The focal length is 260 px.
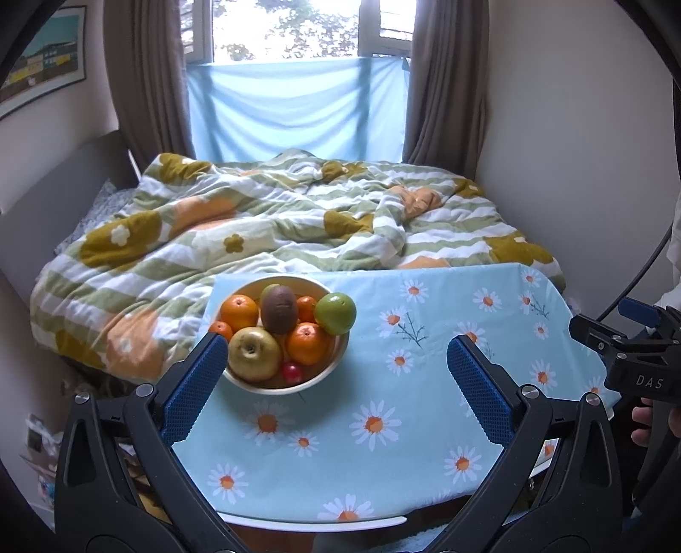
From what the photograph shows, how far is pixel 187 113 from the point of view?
1.109 m

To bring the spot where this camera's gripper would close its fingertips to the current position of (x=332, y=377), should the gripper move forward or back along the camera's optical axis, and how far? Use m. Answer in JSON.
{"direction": "forward", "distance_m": 0.198}

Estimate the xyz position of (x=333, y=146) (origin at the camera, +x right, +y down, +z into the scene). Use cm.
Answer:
(-3.6, -69.3, 149.6)

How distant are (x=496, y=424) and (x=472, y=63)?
1.629 metres

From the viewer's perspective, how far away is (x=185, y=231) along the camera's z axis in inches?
31.23

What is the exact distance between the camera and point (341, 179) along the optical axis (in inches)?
45.65

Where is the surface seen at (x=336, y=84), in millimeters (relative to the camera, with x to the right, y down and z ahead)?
(-12, -999, 1255)

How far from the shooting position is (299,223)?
0.842 metres

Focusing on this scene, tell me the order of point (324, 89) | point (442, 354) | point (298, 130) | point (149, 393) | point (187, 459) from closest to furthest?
point (149, 393), point (187, 459), point (442, 354), point (324, 89), point (298, 130)

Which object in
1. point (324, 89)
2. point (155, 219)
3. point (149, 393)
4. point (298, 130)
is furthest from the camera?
point (298, 130)

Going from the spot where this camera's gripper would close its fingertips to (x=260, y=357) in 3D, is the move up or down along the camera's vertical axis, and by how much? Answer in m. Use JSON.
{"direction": "down", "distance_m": 0.080}

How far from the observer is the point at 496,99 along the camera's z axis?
1010mm

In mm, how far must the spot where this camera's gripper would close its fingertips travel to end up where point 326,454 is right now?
227

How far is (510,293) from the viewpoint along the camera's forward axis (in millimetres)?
438

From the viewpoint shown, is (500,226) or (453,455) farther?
(500,226)

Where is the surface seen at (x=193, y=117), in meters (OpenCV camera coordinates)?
(-0.859, -0.841, 1.210)

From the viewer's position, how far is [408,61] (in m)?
1.156

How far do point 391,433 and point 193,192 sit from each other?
0.988 m

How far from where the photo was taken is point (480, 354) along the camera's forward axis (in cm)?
8.8

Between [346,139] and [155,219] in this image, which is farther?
[346,139]

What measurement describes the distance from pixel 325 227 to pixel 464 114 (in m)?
1.131

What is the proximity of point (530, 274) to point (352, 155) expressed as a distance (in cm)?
131.8

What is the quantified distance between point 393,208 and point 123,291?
3.078 ft

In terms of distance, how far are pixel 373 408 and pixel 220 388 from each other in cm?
20.6

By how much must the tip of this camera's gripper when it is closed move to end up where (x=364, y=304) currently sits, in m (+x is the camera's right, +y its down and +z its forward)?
(0.043, 0.038, 0.293)

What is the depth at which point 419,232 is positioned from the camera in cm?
90.9

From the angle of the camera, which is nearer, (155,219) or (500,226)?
(155,219)
